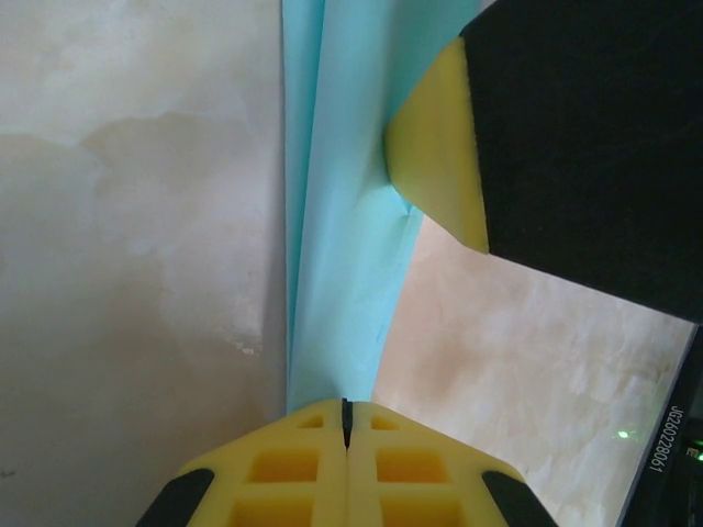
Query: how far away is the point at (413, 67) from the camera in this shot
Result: Around 10.9cm.
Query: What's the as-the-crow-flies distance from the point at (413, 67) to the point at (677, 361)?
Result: Around 25.6cm.
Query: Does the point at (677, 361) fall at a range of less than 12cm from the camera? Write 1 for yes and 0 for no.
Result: 0
